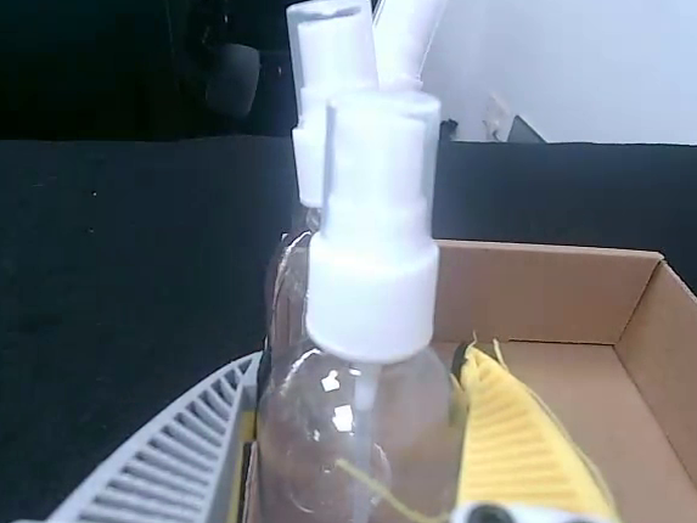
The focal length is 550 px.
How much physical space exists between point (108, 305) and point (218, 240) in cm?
7.3

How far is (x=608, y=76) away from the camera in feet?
3.193

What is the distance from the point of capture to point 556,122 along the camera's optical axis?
1127 mm

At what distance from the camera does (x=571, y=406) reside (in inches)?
9.27

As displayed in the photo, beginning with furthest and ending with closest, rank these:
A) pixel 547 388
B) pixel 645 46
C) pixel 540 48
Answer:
pixel 540 48 → pixel 645 46 → pixel 547 388

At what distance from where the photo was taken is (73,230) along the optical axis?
1.026 ft

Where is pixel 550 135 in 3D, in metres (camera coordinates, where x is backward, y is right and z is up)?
(-1.147, 0.414, 0.258)

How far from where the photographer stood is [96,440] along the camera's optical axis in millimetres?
208

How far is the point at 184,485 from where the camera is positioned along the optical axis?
83mm

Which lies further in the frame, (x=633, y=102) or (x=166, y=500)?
(x=633, y=102)

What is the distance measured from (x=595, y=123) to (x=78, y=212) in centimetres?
94.1

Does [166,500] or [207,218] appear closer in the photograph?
[166,500]

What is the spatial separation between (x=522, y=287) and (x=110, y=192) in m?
0.254

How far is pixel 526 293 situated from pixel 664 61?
79.5cm

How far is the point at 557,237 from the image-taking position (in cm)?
35.4

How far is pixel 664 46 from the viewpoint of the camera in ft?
2.794

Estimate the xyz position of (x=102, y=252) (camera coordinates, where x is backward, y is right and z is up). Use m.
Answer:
(-0.299, -0.134, 0.005)
